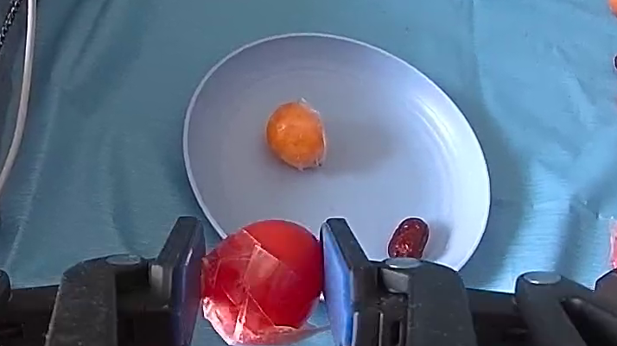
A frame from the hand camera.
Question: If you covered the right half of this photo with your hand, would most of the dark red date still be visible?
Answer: no

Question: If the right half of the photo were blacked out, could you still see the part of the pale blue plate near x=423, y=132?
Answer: no

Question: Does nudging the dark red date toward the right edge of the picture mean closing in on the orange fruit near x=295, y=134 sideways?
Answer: no

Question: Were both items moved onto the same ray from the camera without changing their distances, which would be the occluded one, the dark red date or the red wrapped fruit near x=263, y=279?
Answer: the dark red date

